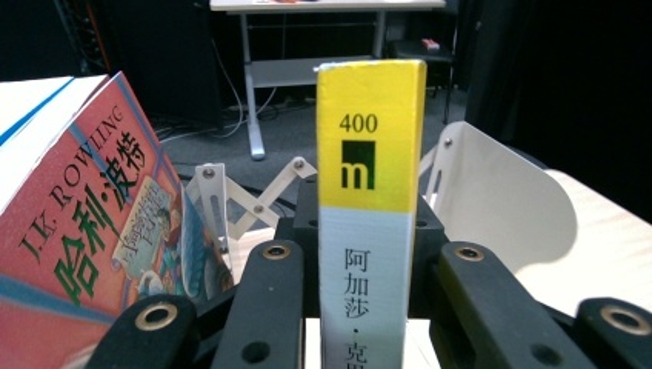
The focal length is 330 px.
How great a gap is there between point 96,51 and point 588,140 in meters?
2.165

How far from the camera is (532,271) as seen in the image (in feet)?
1.294

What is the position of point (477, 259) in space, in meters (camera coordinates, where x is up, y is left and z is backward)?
(-0.016, -0.033, -0.073)

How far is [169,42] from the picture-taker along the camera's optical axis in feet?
5.077

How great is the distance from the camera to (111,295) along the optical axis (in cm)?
14.4

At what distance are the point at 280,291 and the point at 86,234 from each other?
11.9cm

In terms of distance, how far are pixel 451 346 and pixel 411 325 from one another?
288 millimetres

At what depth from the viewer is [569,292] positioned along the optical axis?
37.1cm

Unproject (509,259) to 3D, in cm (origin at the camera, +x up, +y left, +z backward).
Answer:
(-6.8, -16.7, -30.1)

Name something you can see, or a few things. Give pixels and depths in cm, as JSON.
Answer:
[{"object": "upright end plate", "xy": [498, 202], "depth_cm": 30.0}]

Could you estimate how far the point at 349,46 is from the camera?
6.264ft

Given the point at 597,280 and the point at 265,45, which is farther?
the point at 265,45

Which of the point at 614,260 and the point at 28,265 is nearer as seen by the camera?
the point at 28,265

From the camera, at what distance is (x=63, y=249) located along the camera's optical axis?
0.123 m

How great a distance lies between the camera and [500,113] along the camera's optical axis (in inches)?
57.96

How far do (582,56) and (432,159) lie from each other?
1203 millimetres

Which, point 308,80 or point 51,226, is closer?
point 51,226

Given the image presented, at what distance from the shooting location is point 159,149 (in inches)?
9.19
